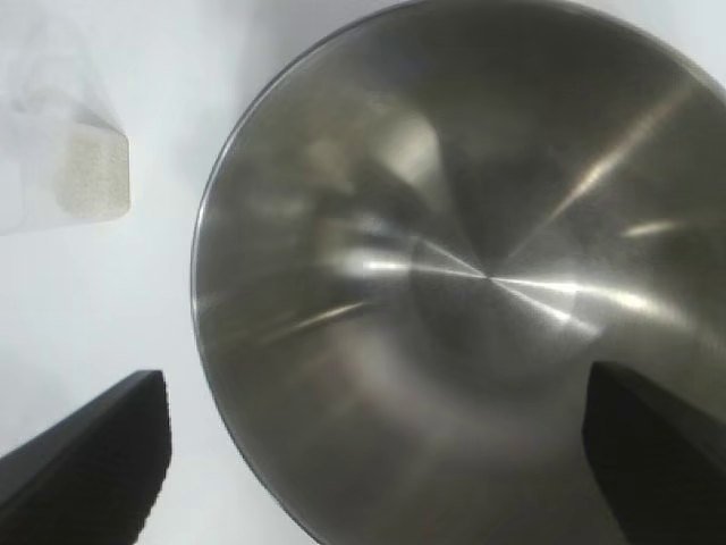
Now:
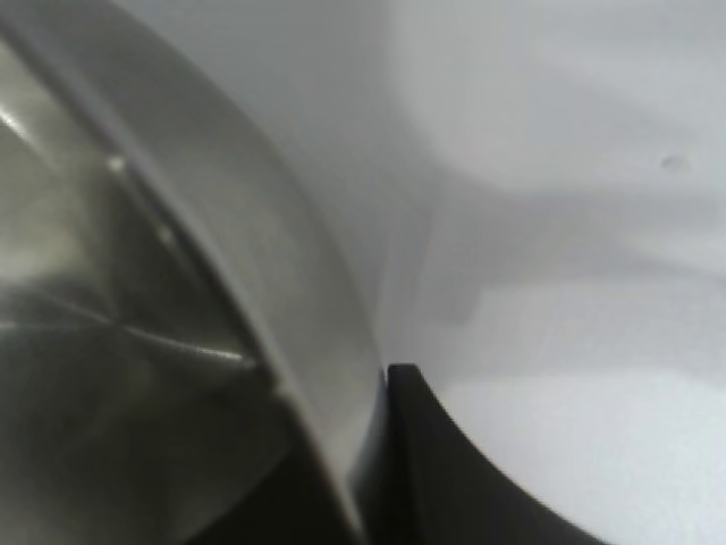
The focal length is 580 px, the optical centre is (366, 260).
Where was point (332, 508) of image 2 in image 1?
on the gripper
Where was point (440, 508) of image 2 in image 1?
on the gripper
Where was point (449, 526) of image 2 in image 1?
on the gripper
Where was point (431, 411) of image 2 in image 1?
on the gripper
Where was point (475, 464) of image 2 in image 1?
on the gripper
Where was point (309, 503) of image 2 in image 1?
on the gripper
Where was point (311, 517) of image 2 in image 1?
on the gripper
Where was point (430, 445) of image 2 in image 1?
on the gripper
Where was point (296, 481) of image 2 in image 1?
on the gripper
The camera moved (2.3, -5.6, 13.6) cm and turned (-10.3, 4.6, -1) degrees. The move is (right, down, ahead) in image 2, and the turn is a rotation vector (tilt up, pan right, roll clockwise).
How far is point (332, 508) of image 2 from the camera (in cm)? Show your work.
Match in image 1: it moves with the camera, so can't triangulate
Depth ~ 7.1 cm
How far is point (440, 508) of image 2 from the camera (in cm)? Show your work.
Match in image 1: it moves with the camera, so can't triangulate
Depth ~ 7.0 cm
